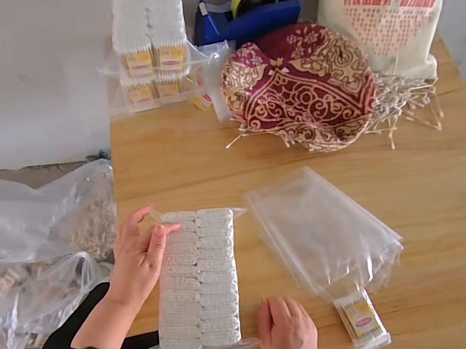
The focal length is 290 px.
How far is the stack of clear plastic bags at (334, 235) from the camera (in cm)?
51.1
